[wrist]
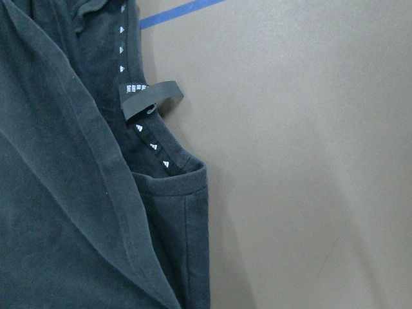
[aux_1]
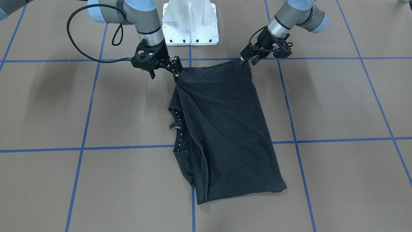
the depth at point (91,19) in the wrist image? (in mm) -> 277 millimetres
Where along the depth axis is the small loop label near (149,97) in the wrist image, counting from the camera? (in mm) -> 242 millimetres
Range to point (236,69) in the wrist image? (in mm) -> 252 millimetres
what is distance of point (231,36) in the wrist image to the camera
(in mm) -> 257 millimetres
